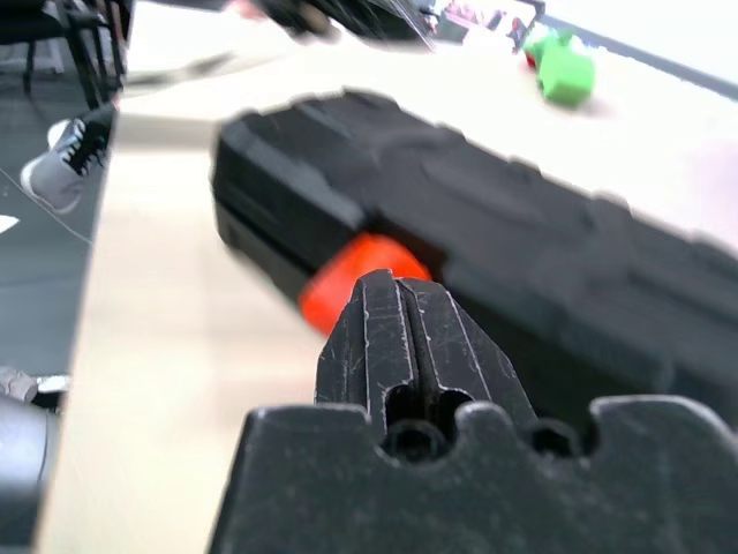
Does the camera see the point at [504, 270] from a shorter distance than the point at [115, 361]? Return a boolean.
=> true
Does the camera see the point at [253, 234] from a shorter distance than the point at [533, 326]? Return a boolean.
=> false
Does the camera see the point at [215, 238] from a shorter distance than the point at [423, 182]? Return a boolean.
=> false
Check: the point at [547, 61] nearer than 800 mm to camera? Return a boolean.
=> true
Give the 3D distance separating the point at [504, 270] and the point at [215, 238]. No need to be exact. Tell me briefly.
=> That's roughly 159 mm.
